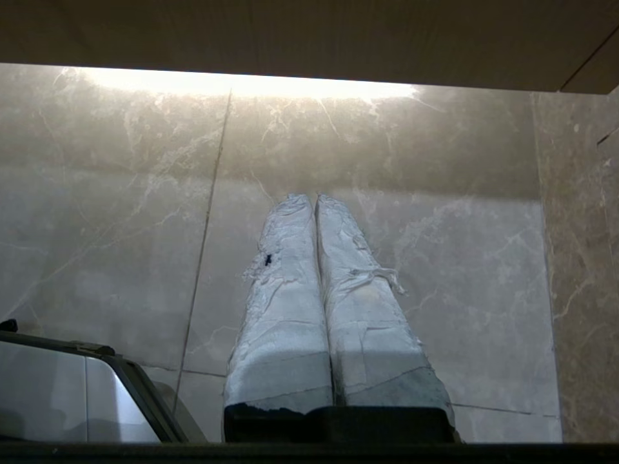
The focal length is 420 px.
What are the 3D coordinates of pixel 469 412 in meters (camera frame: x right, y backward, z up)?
(0.232, -0.623, -0.263)

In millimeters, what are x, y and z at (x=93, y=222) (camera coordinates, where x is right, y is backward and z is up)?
(-396, -731, 18)

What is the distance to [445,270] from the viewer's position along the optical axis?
0.70 m

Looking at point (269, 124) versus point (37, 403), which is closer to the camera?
point (37, 403)

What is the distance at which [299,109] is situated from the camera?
82.2 centimetres

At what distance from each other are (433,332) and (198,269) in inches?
15.68

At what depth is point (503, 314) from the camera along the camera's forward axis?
0.68 m

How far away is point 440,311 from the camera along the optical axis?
68.0cm

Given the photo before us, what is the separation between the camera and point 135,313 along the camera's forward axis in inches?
26.76

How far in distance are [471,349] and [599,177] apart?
0.30 m

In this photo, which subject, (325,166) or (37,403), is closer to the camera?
(37,403)

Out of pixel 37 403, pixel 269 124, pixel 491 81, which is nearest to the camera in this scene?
pixel 37 403

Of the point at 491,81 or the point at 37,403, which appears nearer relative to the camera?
the point at 37,403

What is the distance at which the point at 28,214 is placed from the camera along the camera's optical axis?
0.73 meters

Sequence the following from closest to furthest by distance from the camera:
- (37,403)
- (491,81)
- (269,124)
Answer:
(37,403) < (491,81) < (269,124)

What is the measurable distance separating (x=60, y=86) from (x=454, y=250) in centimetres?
83.3

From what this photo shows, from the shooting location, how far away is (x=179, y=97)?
0.82 m

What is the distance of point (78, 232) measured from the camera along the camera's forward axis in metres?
0.72

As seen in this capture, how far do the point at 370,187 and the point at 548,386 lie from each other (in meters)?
0.41

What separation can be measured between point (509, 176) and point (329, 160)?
1.051ft

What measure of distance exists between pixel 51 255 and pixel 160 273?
0.667 ft

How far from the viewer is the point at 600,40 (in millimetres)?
496

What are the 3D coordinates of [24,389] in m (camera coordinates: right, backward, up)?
(-0.296, -0.407, -0.164)
